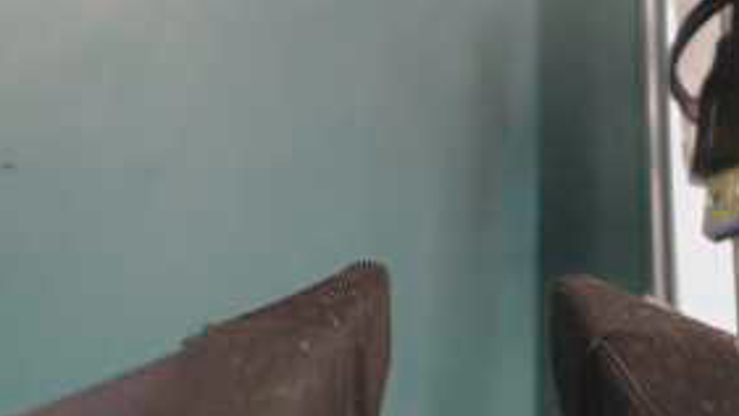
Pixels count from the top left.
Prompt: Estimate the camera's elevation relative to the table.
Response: 11.7 in

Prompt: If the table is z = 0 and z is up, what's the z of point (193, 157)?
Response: 0.0 in

